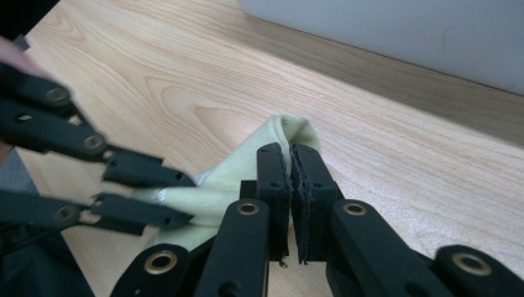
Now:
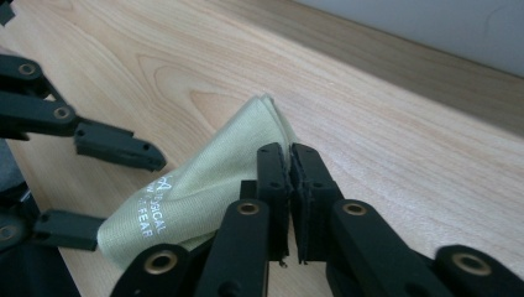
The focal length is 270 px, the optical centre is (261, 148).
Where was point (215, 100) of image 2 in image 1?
[218, 114]
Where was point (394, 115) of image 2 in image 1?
[377, 120]
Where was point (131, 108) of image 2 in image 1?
[141, 124]
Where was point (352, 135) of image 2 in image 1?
[341, 139]
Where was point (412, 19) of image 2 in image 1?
[385, 38]
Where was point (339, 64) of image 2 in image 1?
[327, 79]
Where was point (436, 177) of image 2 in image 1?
[415, 171]
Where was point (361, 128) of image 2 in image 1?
[348, 132]
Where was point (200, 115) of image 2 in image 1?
[205, 128]
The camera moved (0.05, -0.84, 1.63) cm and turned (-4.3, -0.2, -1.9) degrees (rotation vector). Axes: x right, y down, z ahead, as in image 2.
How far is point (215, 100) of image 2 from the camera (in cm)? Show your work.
Same point in image 1: (218, 114)
Lens distortion: small
Without the rotation = (218, 114) rotated by (4.3, 0.2, 1.9) degrees = (220, 92)
Shift in y = 92 - 100 = -8 px, too small to triangulate
Depth ≈ 16.6 cm
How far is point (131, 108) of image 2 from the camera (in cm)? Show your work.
Same point in image 1: (141, 124)
Lens distortion: small
Without the rotation = (141, 124) rotated by (4.3, 0.2, 1.9) degrees = (142, 99)
Shift in x = 142 - 131 = 11 px
Pixels from centre = 142 - 261 = -119 px
Depth = (focal length · move right - pixels from centre · move ahead) / shift = (270 · 0.05 - (-119) · 1.63) / 11 = (13.5 - (-193.97)) / 11 = 207.47 / 11 = 18.9 cm
